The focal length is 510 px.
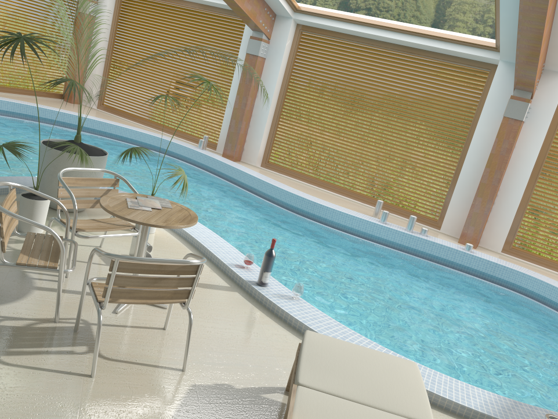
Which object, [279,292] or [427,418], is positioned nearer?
[427,418]

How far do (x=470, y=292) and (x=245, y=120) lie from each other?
5674 millimetres

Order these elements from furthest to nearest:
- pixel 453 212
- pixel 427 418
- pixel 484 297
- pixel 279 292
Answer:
1. pixel 453 212
2. pixel 484 297
3. pixel 279 292
4. pixel 427 418

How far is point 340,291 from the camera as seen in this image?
5.87 m

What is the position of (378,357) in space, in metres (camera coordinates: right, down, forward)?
(0.58, 0.86, 3.02)

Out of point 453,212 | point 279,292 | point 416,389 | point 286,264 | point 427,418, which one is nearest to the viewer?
point 427,418

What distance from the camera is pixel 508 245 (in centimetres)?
892

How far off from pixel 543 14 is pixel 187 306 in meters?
5.21

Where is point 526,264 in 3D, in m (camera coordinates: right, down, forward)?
(4.09, 0.91, 8.57)

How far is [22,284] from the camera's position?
143 inches

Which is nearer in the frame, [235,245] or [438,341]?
[438,341]

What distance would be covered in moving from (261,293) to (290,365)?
0.95m

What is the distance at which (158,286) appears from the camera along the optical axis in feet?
9.75

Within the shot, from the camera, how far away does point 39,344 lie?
119 inches

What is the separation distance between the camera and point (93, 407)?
2630 millimetres

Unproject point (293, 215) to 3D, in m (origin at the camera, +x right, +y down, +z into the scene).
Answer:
(0.24, 0.10, 8.72)

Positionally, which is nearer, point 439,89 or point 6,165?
point 6,165

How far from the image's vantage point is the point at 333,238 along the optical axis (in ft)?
26.1

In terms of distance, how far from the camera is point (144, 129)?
468 inches

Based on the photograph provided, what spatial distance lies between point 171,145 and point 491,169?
245 inches

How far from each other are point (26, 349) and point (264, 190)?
6512 mm

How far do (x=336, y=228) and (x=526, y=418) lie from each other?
525 cm

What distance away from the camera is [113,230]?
4142mm
